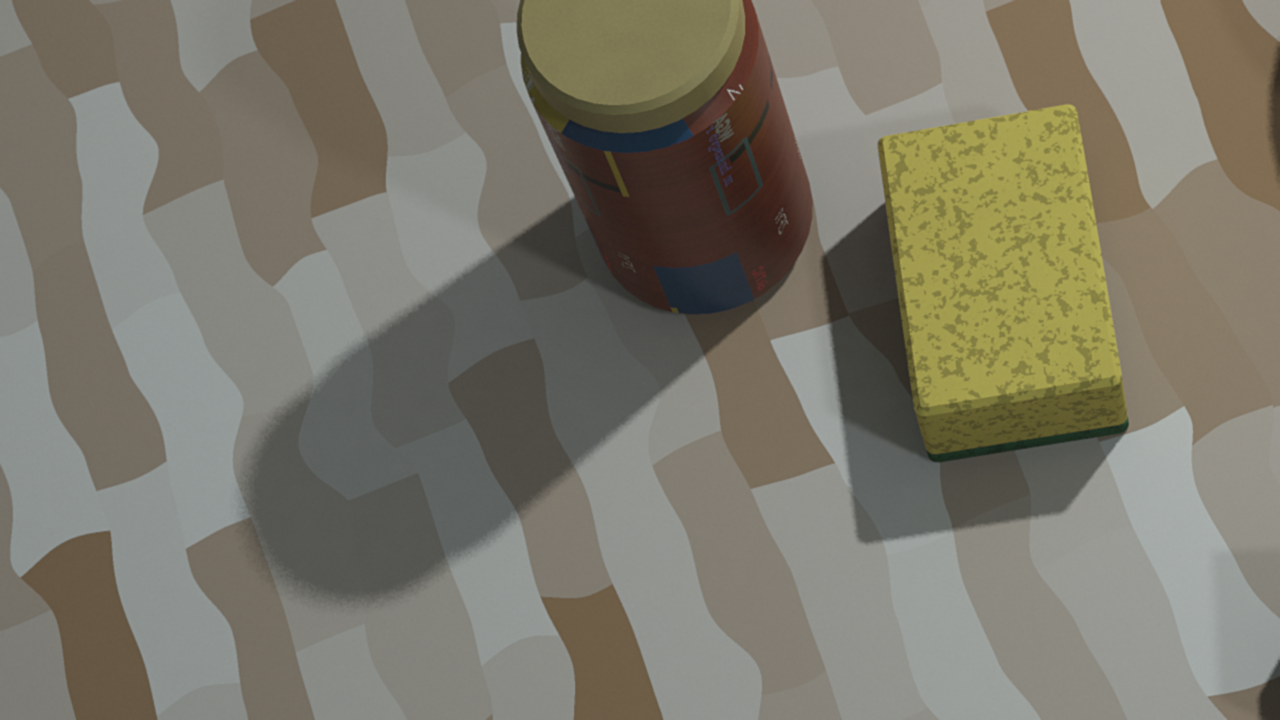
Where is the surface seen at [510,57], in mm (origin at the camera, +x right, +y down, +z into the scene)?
(-43, -100, 1126)

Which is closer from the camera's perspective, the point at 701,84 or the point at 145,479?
the point at 701,84

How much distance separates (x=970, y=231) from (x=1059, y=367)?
0.053 meters

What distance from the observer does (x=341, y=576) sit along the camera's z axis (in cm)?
106.1

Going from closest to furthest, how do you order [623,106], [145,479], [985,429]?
[623,106]
[985,429]
[145,479]

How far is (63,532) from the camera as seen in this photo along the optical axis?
3.562ft

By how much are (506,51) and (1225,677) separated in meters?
0.318

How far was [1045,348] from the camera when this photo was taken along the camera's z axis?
100.5 centimetres

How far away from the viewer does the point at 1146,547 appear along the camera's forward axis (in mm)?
1016

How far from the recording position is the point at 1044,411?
101.1cm

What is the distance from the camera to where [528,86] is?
983mm

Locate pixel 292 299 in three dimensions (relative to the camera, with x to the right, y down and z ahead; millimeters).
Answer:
(-112, -20, 1104)

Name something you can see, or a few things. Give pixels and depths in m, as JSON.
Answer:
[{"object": "sponge", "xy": [1001, 284], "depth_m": 1.016}]

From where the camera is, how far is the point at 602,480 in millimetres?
1058

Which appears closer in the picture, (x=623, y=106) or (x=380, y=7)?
(x=623, y=106)

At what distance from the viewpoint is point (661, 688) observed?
102.7 centimetres

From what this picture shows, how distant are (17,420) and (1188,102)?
1.275 ft

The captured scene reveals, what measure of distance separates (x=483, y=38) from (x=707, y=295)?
136 mm
